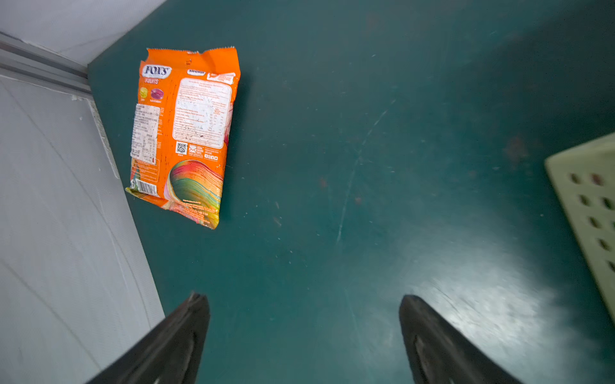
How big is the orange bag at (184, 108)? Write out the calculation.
Real size ≈ 16.5 cm
Edges: (170, 209), (193, 52)
Size in the image = √((193 - 170)² + (209 - 52)²) = 159 px
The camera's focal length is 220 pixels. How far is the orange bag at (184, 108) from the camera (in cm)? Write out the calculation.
Depth = focal length · real size / size in the image = 220 · 16.5 / 159 = 22.8 cm
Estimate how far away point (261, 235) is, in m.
0.234
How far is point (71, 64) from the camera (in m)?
0.286
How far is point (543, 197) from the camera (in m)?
0.167
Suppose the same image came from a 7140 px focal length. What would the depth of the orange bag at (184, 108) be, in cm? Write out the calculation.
Depth = focal length · real size / size in the image = 7140 · 16.5 / 159 = 740.9 cm
